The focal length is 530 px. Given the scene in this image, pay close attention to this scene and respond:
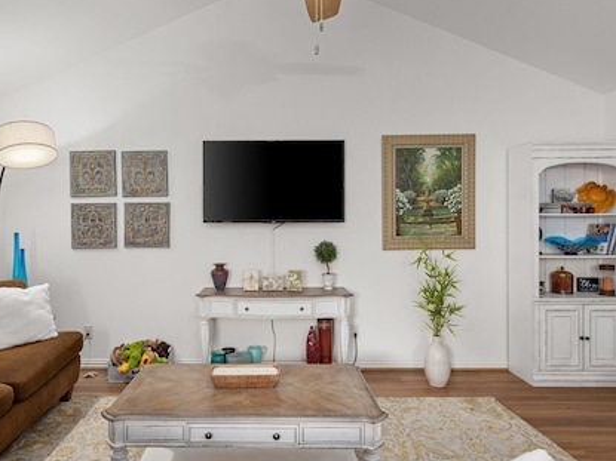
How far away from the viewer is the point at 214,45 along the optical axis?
4.49 metres

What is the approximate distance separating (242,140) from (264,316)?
151 centimetres

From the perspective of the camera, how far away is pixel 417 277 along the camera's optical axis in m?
4.68

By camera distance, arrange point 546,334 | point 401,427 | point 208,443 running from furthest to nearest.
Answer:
point 546,334 > point 401,427 > point 208,443

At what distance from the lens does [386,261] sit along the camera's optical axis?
4.65 meters

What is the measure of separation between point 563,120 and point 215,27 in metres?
3.07

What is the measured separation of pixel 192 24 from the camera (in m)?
4.47

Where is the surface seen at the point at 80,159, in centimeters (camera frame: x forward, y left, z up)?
(444, 197, 62)

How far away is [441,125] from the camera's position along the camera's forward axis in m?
4.64

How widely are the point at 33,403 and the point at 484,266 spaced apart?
11.8 ft

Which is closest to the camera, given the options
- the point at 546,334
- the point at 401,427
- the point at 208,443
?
the point at 208,443

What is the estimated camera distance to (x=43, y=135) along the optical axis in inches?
151

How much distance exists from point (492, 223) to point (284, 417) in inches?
119

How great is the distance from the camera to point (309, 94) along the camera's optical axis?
4561mm

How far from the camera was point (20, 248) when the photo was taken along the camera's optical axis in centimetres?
437

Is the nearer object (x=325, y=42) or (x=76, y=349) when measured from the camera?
(x=76, y=349)

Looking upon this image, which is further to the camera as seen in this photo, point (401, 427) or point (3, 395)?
point (401, 427)

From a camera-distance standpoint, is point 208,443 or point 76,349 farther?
point 76,349

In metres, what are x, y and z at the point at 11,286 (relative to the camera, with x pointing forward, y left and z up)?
(3.67, 2.13, -0.40)

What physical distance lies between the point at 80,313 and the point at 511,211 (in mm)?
3772

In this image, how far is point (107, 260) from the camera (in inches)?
178

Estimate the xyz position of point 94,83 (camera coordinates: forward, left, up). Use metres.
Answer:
(4.43, 1.86, 1.28)

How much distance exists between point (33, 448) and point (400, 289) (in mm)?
2980
